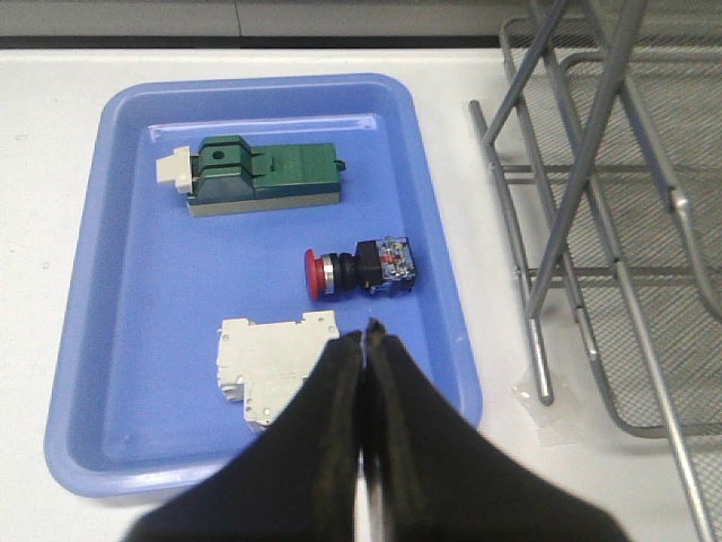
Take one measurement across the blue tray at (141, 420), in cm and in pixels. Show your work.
Physical size ~ 26.1 cm
Opposite edges: (68, 305), (440, 226)
Size in the image = sqrt((440 - 68)**2 + (305 - 226)**2) = 380 px
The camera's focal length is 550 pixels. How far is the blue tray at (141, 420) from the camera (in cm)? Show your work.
Depth = focal length * physical size / size in the image = 550 * 26.1 / 380 = 37.8 cm
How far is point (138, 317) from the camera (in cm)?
39.2
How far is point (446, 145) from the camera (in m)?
0.49
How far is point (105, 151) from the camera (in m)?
0.44
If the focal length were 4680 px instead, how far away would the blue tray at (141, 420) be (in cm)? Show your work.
Depth = focal length * physical size / size in the image = 4680 * 26.1 / 380 = 321.4 cm
